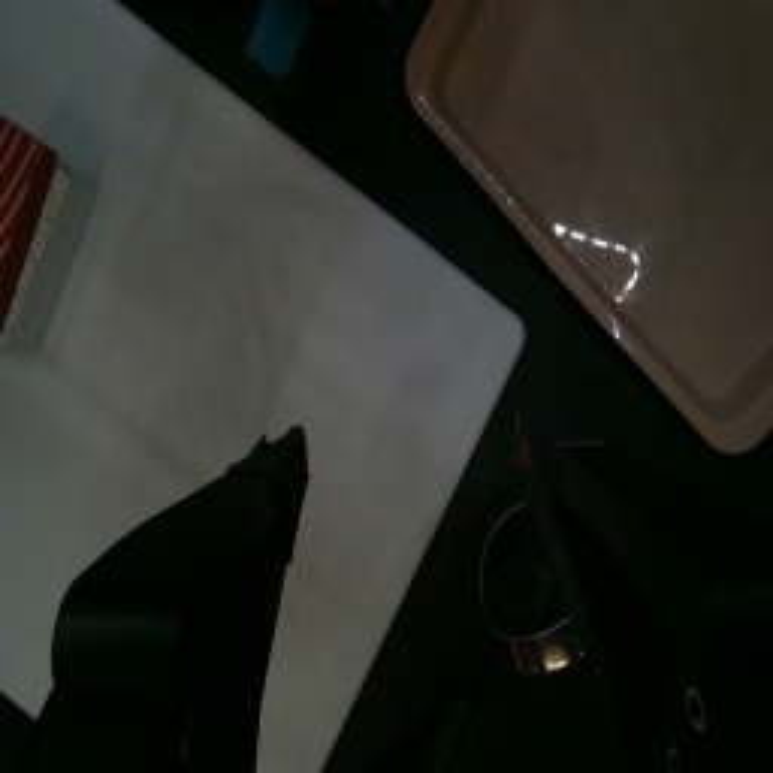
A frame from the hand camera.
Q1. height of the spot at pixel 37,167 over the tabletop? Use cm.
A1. 3.1

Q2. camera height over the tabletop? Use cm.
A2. 23.4

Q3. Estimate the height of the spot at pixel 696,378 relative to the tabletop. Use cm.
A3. 0.0

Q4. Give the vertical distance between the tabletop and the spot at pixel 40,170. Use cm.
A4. 2.9

